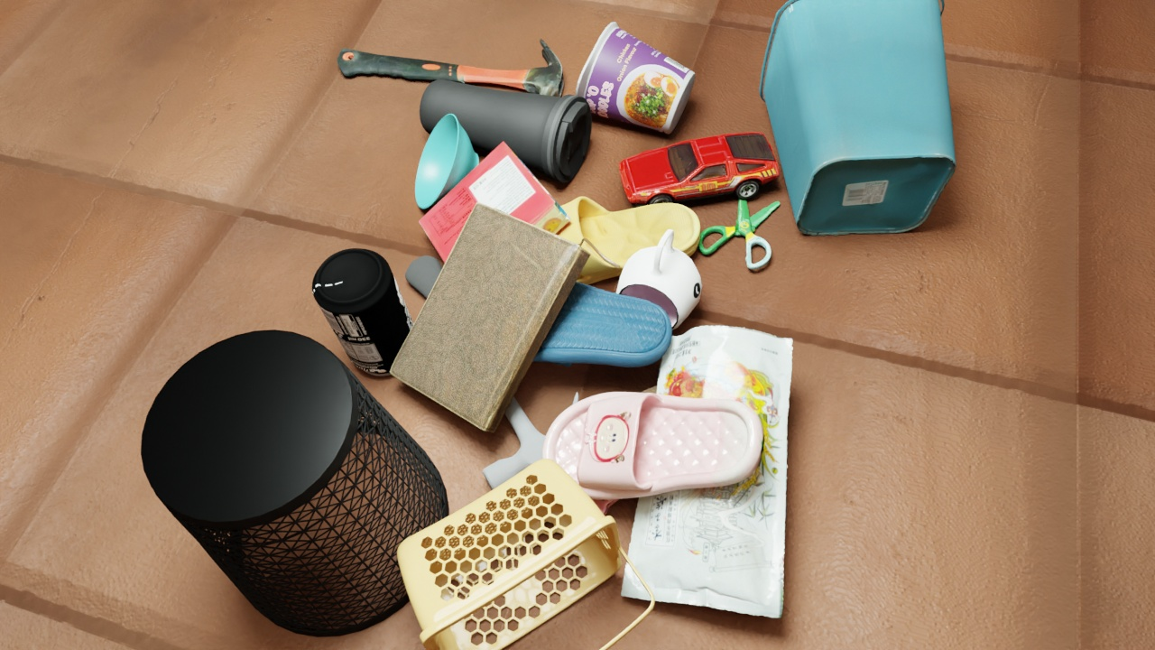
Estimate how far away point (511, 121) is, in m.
1.004
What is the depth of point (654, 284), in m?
0.860
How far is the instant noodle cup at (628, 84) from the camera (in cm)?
106.7
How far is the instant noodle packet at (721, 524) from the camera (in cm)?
79.4
